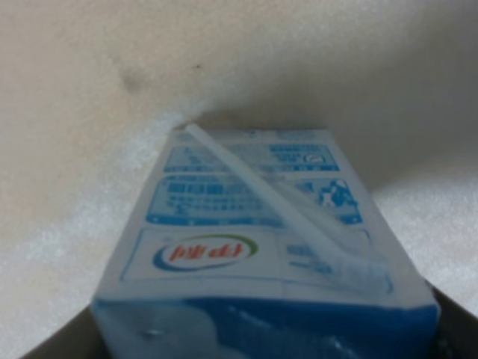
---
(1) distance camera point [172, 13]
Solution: Roughly 168mm.
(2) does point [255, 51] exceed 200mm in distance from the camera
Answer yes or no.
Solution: No.
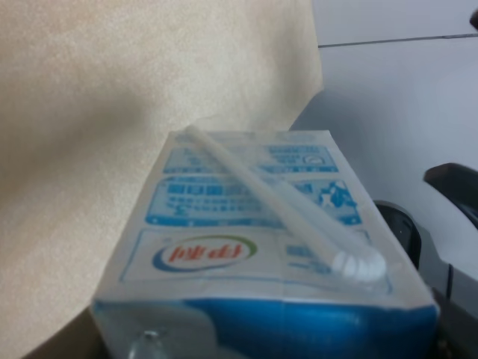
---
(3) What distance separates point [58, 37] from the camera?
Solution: Roughly 299mm.
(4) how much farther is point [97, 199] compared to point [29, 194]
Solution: Roughly 47mm.
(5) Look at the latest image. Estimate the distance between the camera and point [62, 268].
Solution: Roughly 320mm.
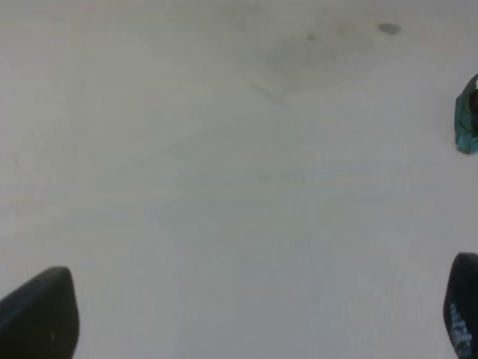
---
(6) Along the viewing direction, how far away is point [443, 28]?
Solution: Roughly 533mm.
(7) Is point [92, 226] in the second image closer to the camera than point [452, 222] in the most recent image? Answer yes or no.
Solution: Yes.
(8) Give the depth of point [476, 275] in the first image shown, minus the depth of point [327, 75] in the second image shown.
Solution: -464mm.
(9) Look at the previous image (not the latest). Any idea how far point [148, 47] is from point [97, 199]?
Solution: Roughly 130mm.
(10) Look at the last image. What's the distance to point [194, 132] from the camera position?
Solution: Roughly 441mm.
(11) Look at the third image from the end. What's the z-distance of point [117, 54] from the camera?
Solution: Roughly 174mm.
